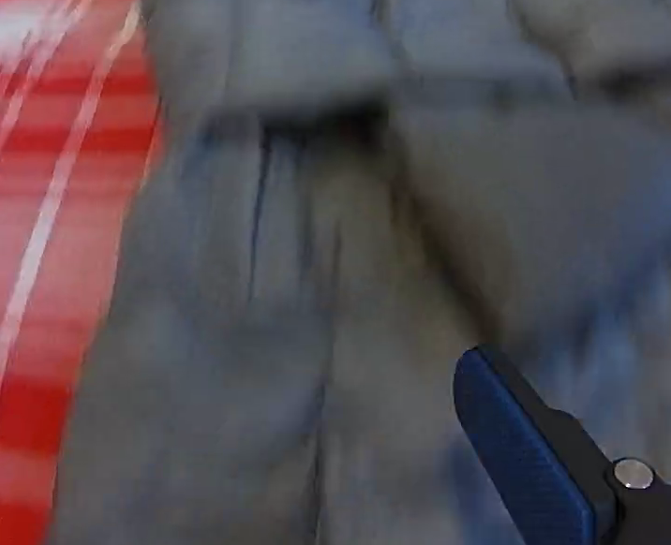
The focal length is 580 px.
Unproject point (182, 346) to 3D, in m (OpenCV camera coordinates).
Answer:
(-0.039, 0.019, 0.144)

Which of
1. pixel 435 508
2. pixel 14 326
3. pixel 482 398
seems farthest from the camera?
pixel 14 326

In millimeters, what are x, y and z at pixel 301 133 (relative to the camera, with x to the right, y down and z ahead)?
(-11, -47, 193)

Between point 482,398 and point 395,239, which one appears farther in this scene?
point 395,239

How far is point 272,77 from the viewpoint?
195mm

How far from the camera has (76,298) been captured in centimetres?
18.9

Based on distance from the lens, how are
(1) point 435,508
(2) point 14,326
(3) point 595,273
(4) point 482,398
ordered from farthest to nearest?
(2) point 14,326 → (3) point 595,273 → (1) point 435,508 → (4) point 482,398

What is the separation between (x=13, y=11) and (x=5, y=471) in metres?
0.30

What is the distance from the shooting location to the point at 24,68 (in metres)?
0.27

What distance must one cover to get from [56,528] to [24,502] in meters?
0.03

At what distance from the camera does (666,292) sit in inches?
6.02

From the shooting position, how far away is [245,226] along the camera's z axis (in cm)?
17.0

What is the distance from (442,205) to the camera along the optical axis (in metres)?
0.16

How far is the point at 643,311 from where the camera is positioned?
0.493 feet

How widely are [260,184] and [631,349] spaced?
0.403 feet

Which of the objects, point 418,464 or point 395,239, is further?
point 395,239

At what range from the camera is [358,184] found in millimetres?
182

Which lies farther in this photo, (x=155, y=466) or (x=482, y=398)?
(x=155, y=466)

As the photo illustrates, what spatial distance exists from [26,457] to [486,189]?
6.27 inches

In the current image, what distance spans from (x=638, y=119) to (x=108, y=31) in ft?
0.90

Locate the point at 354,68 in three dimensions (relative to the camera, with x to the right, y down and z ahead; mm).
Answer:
(8, -70, 193)

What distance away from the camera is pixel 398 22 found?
0.21 metres
